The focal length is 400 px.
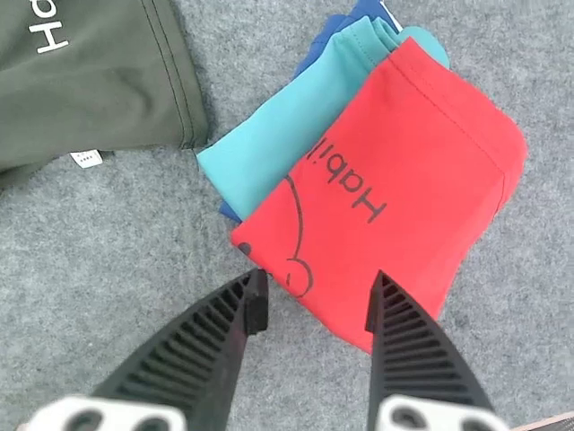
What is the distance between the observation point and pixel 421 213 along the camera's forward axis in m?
0.252

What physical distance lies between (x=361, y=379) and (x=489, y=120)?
0.680 ft

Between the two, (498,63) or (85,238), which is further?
(498,63)

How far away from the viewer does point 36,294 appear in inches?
10.27

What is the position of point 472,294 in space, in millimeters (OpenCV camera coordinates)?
(147, 66, 339)

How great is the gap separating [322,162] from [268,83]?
0.274ft

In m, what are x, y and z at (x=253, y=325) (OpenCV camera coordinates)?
(-0.013, 0.034, 0.124)

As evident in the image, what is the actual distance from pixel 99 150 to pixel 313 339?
202mm

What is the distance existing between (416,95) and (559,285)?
0.238 metres

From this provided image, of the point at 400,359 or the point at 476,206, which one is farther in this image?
the point at 476,206

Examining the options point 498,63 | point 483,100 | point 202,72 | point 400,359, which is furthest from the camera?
point 498,63

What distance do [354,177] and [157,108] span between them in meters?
0.142

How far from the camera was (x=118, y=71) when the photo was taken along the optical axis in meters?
0.271

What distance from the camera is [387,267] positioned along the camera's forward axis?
0.824 ft

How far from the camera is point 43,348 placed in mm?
261

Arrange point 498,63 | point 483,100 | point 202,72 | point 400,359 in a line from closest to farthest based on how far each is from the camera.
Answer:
point 400,359, point 483,100, point 202,72, point 498,63

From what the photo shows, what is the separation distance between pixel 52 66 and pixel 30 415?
226 millimetres

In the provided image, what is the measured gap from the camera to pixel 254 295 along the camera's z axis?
4.78 inches

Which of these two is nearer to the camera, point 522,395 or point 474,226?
point 474,226

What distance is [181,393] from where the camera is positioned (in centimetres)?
8.2

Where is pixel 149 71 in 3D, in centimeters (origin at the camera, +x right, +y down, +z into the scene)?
(-10.0, -9.8, 27.6)

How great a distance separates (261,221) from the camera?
25.2cm

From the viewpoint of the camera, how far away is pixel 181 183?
282 mm
